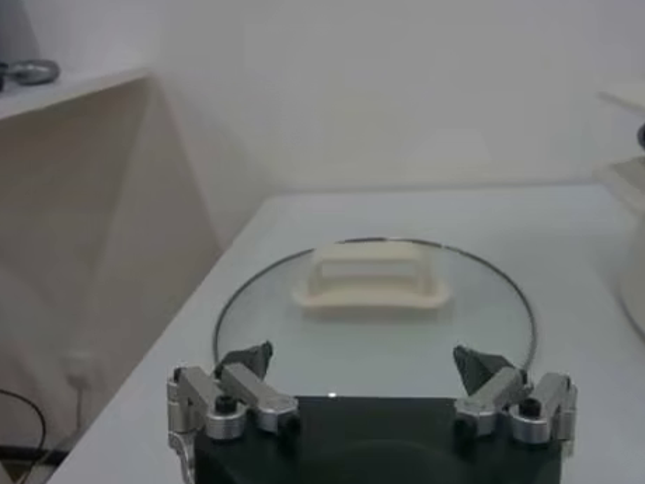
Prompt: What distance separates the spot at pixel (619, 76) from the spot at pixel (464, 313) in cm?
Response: about 40.0 cm

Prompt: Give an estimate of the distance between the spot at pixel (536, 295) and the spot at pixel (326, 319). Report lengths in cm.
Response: about 19.3 cm

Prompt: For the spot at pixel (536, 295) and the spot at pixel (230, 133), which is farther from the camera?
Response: the spot at pixel (230, 133)

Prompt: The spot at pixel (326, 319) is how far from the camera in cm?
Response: about 41.3 cm

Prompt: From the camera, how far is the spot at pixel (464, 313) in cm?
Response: about 39.8 cm

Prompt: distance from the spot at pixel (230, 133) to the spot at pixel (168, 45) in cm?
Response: about 14.4 cm

